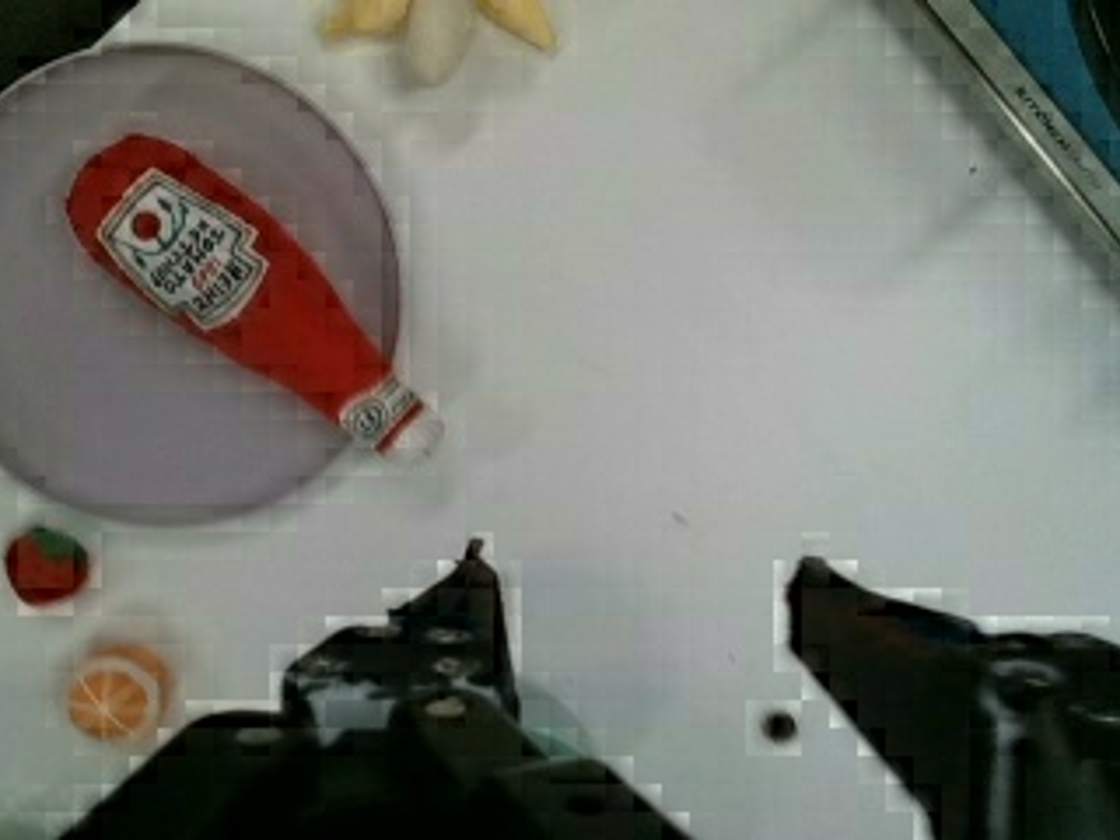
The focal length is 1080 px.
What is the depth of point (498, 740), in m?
0.104
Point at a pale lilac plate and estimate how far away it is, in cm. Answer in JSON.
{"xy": [50, 386], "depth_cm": 57.0}
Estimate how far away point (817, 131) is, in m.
0.586
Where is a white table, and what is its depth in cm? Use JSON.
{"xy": [733, 316], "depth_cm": 58.2}
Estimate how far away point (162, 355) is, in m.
0.570
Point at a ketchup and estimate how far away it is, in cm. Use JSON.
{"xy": [243, 288], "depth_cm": 52.3}
